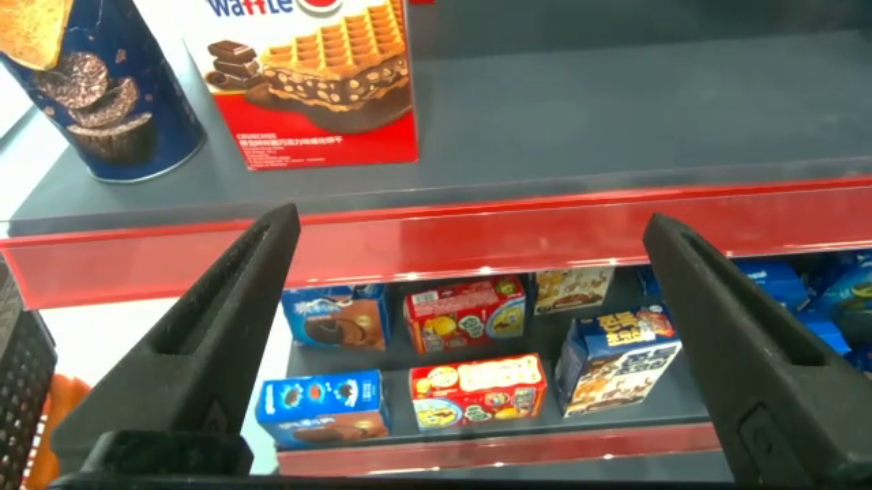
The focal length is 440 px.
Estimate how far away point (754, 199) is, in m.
0.223
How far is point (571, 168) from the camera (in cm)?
23.1
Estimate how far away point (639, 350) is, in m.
0.450
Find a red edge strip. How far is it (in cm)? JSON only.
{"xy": [691, 437], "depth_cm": 55.9}
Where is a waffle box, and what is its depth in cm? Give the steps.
Position in the image: (301, 60)
Edges: (208, 86), (410, 75)
Size in the image = √((410 − 208)² + (86 − 75)²) = 202 px
True size ≈ 9.4 cm
Distance = focal length × true size ÷ size in the image = 440 × 9.4 ÷ 202 = 20.5 cm
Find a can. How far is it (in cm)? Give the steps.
Position in the image: (86, 61)
Edges: (48, 116), (159, 49)
Size in the image = √((159 − 48)² + (116 − 49)²) = 130 px
True size ≈ 6.1 cm
Distance = focal length × true size ÷ size in the image = 440 × 6.1 ÷ 130 = 20.6 cm
